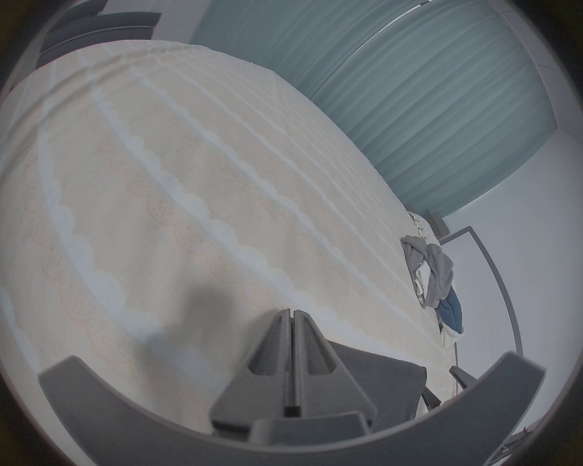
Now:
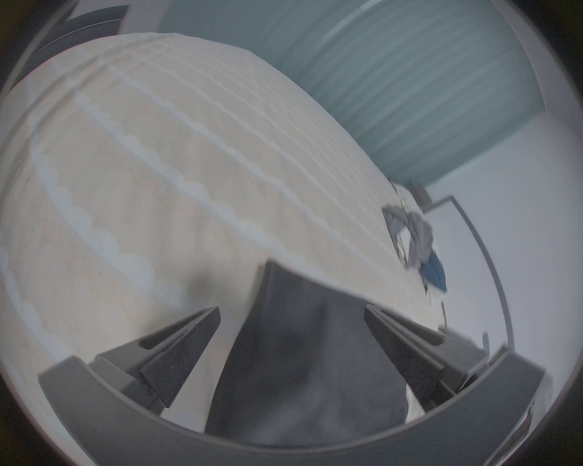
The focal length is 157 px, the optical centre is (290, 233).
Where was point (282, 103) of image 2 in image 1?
[304, 124]
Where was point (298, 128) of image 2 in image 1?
[318, 150]
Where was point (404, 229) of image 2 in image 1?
[424, 264]
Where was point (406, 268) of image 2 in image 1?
[423, 307]
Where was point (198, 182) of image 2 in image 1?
[198, 196]
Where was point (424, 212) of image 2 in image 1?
[442, 244]
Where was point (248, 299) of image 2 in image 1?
[238, 347]
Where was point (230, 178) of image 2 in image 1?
[236, 195]
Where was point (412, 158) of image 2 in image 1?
[431, 187]
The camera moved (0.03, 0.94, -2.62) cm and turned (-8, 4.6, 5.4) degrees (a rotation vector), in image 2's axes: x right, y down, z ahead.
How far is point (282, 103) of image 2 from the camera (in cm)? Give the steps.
Match in image 1: (304, 124)
Lens distortion: too large to triangulate
Depth by eye ≈ 36.1 cm
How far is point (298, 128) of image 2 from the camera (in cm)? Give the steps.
Match in image 1: (318, 150)
Lens distortion: too large to triangulate
Depth by eye ≈ 32.6 cm
